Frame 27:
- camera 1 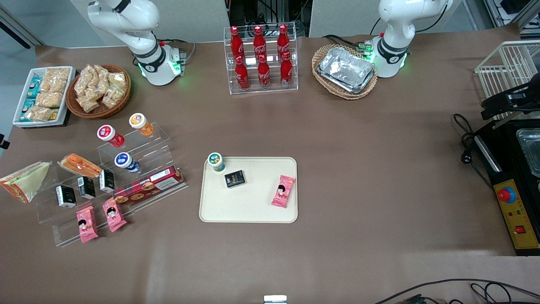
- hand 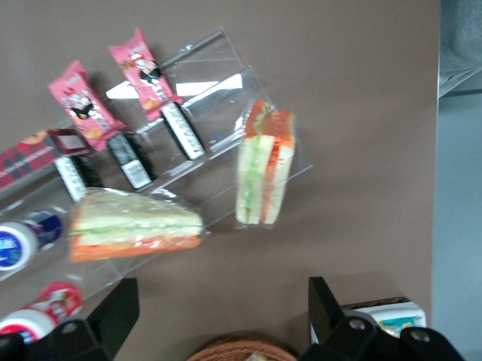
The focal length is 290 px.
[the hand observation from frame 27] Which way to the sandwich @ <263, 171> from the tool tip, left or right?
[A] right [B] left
A
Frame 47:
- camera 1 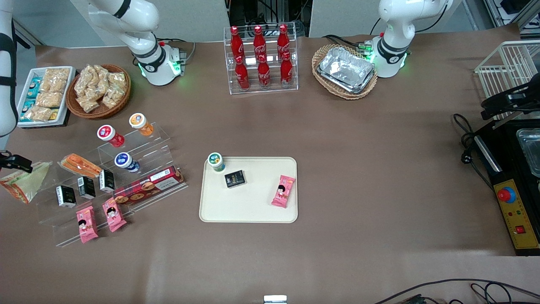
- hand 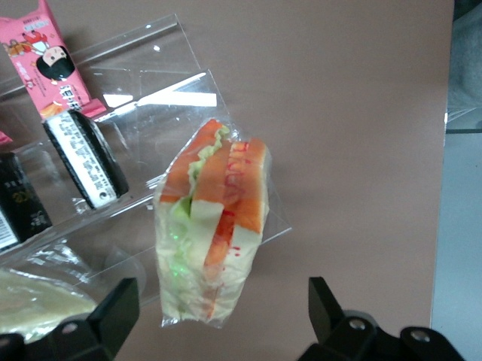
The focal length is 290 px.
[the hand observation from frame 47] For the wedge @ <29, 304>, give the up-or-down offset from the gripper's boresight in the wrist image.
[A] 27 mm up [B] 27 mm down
B
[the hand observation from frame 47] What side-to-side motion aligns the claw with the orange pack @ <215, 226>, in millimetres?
5 mm left.
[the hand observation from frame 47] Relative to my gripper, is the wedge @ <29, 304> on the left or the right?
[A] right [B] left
B
